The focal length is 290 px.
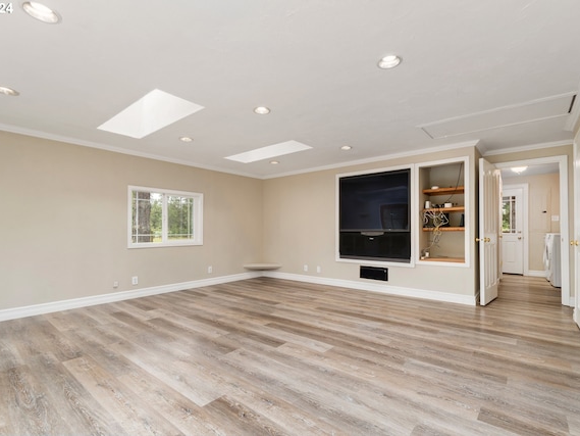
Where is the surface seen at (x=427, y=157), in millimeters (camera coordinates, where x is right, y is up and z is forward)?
(2273, 993, 4788)

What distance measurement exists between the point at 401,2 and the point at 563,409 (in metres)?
2.70

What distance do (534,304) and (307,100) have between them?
4.57m

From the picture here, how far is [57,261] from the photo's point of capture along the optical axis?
4124 millimetres

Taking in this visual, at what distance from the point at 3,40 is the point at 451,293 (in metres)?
5.70

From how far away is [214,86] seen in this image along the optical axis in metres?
2.72

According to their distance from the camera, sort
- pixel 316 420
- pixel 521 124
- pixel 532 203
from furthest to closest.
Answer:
pixel 532 203 → pixel 521 124 → pixel 316 420

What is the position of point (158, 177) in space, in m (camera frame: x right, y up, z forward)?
(-2.38, 0.74, 5.30)

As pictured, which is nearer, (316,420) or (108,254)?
(316,420)

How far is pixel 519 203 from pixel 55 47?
931cm

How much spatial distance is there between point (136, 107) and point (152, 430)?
395 cm

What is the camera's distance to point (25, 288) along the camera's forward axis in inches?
153

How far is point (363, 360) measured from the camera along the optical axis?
252 cm

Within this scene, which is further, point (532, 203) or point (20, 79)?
point (532, 203)

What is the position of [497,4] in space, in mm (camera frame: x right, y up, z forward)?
(1228, 1257, 1708)

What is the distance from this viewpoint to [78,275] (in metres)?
4.31

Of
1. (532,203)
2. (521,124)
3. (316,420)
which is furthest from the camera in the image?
(532,203)

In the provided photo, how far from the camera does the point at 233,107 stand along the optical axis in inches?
126

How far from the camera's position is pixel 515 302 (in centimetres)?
453

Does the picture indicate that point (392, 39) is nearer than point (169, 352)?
Yes

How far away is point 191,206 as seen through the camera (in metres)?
5.94

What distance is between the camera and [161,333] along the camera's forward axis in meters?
3.22

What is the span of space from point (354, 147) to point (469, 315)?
9.57ft
